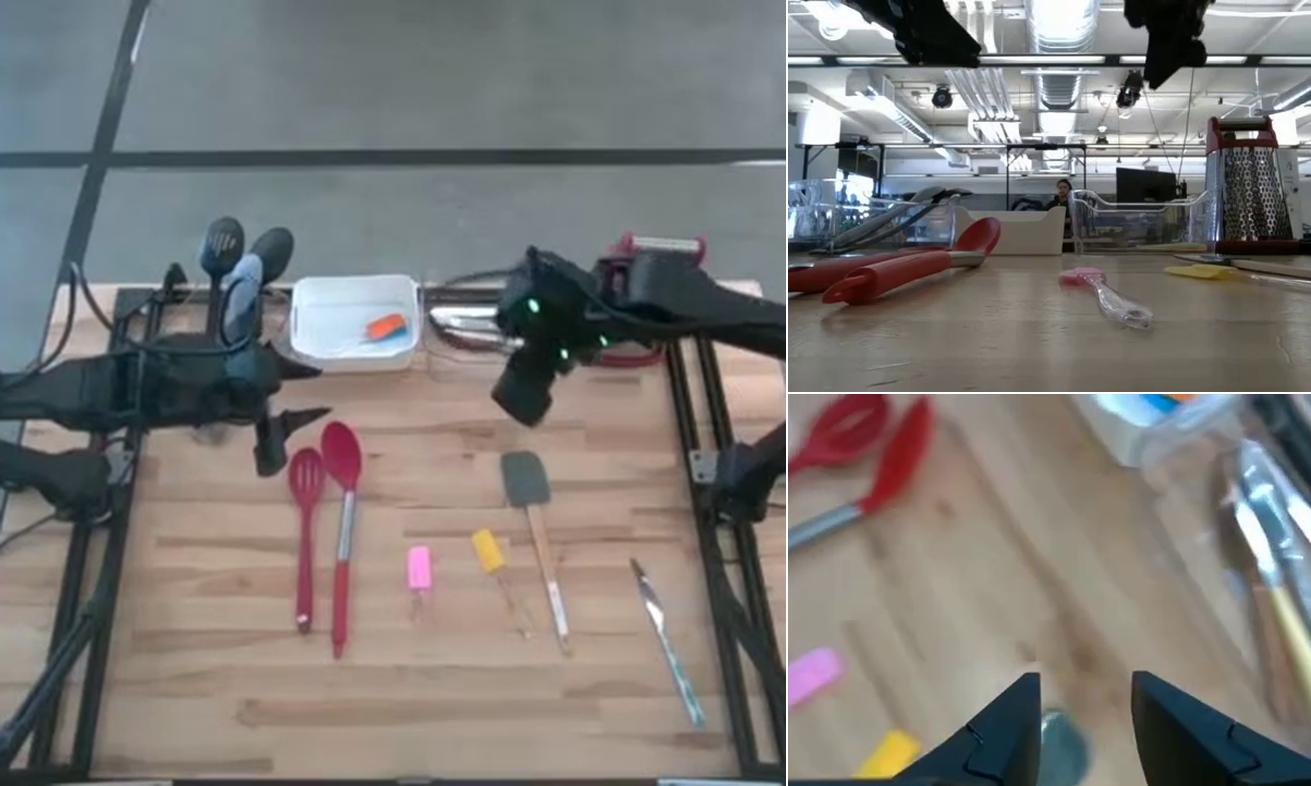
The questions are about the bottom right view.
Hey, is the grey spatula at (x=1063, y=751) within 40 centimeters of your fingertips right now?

yes

